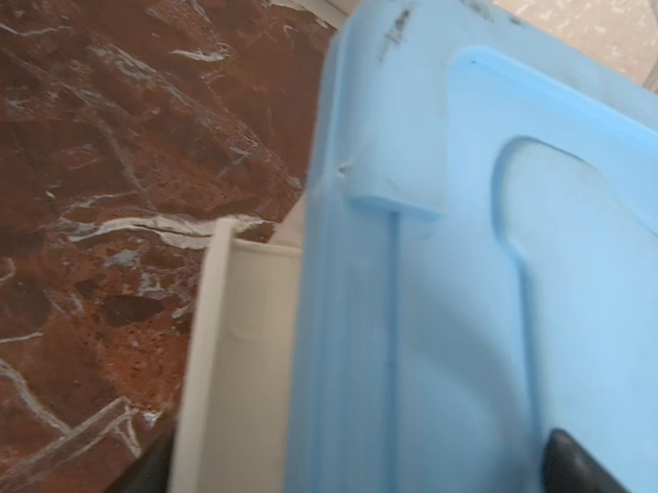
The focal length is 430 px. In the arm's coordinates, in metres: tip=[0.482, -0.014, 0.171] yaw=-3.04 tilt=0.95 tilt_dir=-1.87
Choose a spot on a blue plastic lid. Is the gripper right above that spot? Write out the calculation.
Blue plastic lid: pixel (568, 265)
Going straight down, the gripper lands at: (361, 459)
Error right in the picture ≈ 0.056 m
Error up in the picture ≈ 0.044 m
Picture right, in the arm's axes = (cos(yaw), sin(yaw)) = (cos(-3.04), sin(-3.04)) = (-0.995, -0.101)
Picture up, in the arm's axes = (-sin(yaw), cos(yaw)) = (0.101, -0.995)
Move = error right × picture right + error up × picture up = 0.056 × (-0.995, -0.101) + 0.044 × (0.101, -0.995) = (-0.051, -0.049) m
Target = tip + move = (0.482, -0.014) + (-0.051, -0.049) = (0.431, -0.063) m
Distance to move = √((-0.051)² + (-0.049)²) = 0.071 m
Lined up (within 0.02 m)? 0.071 ≥ 0.02, so no
